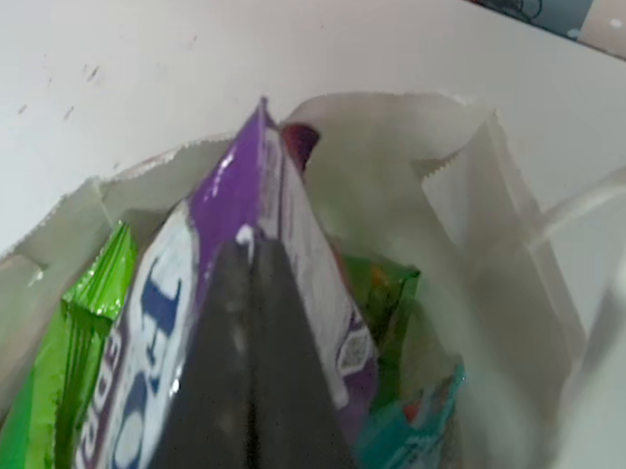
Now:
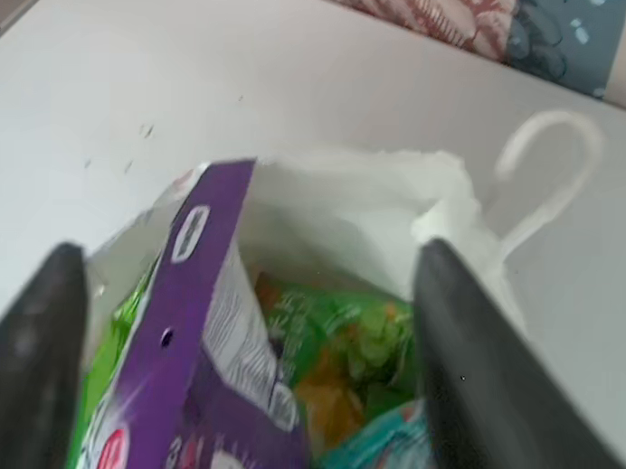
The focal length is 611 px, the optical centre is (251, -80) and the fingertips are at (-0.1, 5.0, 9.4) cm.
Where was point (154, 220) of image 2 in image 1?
[107, 184]
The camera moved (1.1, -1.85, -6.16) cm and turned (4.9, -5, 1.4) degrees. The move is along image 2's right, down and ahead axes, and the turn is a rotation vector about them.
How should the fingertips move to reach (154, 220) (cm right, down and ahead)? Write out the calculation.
In image 1: (107, 184)
Lens distortion: small, but non-square pixels can throw off triangulation
Depth by eye ≈ 26.3 cm
Right of the camera ≈ -4.2 cm
Down from the camera ≈ 12.1 cm
From the fingertips = (right, down, depth) - fingertips = (-4.2, 12.1, 26.3) - (-0.1, 5.0, 9.4) = (-4.1, 7.1, 16.9) cm
Between the fingers? no
